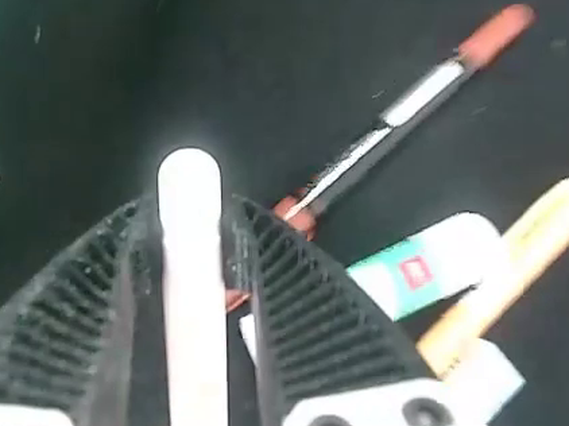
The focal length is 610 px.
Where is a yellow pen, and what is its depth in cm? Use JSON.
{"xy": [526, 252], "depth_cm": 20.4}
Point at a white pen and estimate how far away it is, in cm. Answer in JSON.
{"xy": [190, 267], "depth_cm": 12.3}
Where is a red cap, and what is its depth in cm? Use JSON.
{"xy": [496, 35], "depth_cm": 21.2}
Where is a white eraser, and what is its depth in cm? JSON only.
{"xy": [425, 267], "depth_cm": 18.7}
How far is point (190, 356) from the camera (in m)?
0.125
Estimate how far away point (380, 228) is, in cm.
20.1
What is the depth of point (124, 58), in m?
0.191
